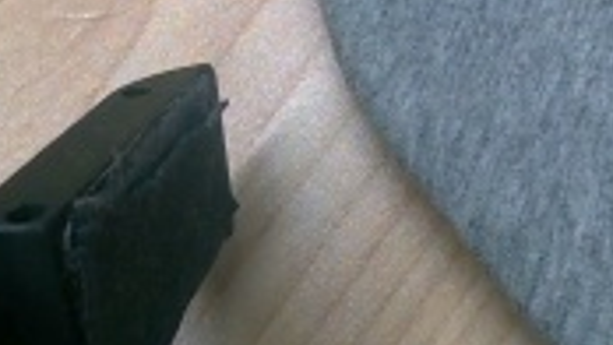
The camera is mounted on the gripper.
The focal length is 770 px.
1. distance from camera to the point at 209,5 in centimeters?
The depth is 11.7cm.
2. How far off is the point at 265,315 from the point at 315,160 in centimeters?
Best guess: 2.1cm.
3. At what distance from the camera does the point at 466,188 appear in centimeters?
Its depth is about 10.2cm.
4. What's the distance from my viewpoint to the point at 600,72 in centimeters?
Looks like 10.2cm.
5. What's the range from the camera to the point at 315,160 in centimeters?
Close to 10.7cm.
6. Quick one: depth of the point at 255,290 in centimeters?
The point at 255,290 sits about 10.4cm away.
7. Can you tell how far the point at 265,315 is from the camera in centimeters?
Its depth is about 10.3cm.
